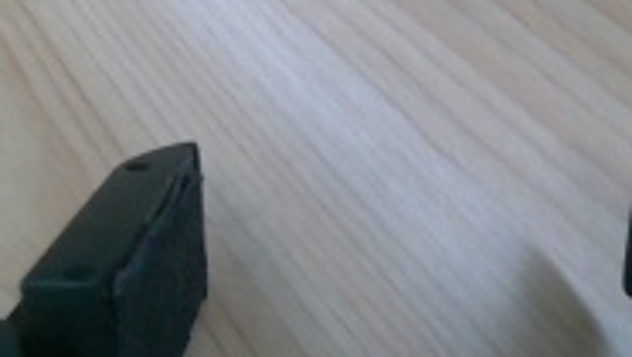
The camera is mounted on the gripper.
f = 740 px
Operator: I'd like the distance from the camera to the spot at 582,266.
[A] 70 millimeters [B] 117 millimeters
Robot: B
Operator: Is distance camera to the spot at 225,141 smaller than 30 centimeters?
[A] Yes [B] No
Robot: A
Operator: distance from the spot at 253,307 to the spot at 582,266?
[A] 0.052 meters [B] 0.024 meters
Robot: A
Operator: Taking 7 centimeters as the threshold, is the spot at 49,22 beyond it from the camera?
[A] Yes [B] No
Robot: A
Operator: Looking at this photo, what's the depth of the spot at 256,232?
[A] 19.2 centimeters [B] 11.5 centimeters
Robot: B
